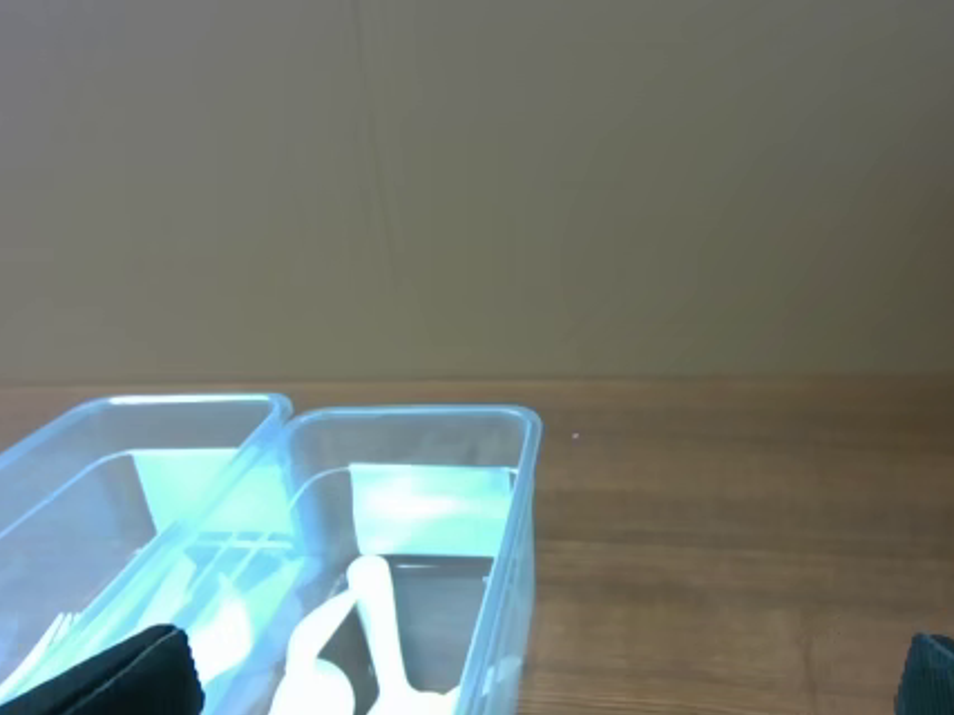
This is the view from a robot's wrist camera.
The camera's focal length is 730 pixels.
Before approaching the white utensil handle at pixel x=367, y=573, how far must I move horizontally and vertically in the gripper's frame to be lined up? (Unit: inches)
left by 3.9 inches; down by 6.9 inches
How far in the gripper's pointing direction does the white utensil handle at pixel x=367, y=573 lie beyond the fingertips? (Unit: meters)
0.242 meters
